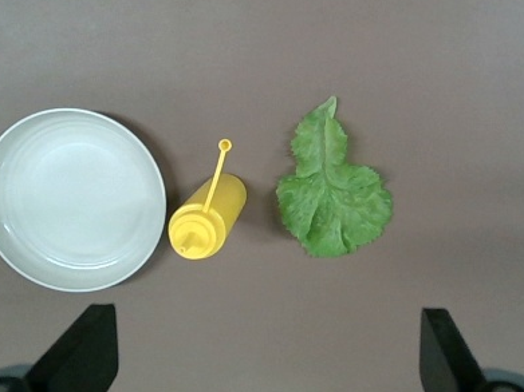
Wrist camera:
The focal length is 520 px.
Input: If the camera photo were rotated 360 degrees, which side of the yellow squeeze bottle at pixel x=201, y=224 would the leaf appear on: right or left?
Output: right
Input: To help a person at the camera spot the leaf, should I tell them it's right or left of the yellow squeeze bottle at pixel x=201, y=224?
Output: right
